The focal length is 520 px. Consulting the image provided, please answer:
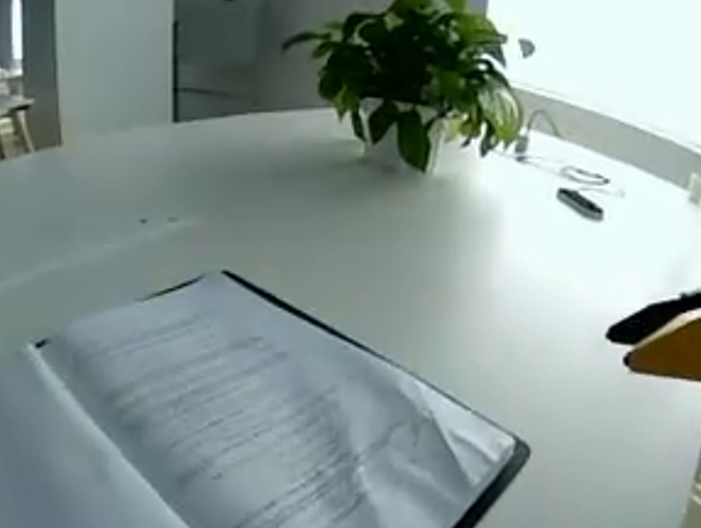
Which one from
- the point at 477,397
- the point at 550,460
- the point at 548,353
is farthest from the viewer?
the point at 548,353

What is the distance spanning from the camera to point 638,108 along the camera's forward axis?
79.59 inches

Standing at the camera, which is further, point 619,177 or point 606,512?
point 619,177

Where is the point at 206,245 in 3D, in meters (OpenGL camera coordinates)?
(-0.153, 0.022, -0.540)

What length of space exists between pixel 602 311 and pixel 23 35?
10.593 feet

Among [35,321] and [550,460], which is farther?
[35,321]

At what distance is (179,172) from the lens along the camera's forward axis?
0.79 metres

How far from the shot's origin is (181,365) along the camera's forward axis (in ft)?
1.09

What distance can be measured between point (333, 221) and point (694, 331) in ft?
1.63

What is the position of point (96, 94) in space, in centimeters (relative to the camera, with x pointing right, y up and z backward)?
(-135.4, 101.4, -252.6)

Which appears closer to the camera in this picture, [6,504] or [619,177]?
[6,504]

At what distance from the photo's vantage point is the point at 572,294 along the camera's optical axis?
552mm

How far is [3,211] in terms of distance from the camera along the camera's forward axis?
24.22 inches

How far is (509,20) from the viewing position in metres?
2.28

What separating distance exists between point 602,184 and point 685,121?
121.4 centimetres

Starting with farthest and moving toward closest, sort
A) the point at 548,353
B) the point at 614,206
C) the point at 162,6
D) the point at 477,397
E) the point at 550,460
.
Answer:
1. the point at 162,6
2. the point at 614,206
3. the point at 548,353
4. the point at 477,397
5. the point at 550,460

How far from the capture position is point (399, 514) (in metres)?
0.24

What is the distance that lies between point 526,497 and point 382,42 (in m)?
0.76

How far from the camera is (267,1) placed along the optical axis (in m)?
3.03

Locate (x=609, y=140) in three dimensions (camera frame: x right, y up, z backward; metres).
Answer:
(1.189, 0.615, -2.124)

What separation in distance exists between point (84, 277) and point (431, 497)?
0.38 meters

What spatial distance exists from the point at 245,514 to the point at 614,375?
34.6 cm

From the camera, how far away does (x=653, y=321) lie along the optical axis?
0.755ft
